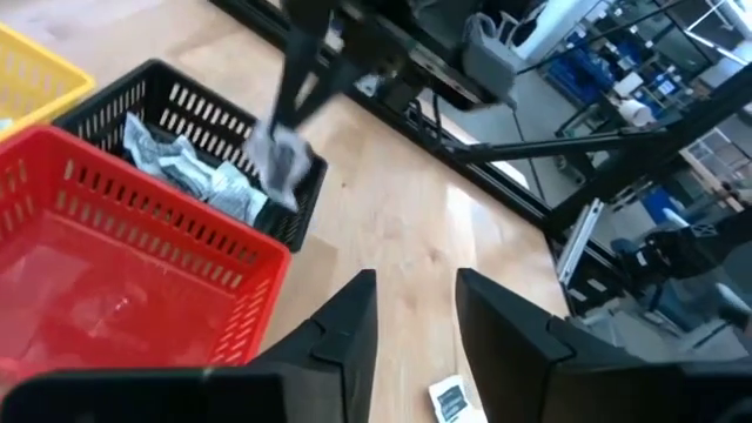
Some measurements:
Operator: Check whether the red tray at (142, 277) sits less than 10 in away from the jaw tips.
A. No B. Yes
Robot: B
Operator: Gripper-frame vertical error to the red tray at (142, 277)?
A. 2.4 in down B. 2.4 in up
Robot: A
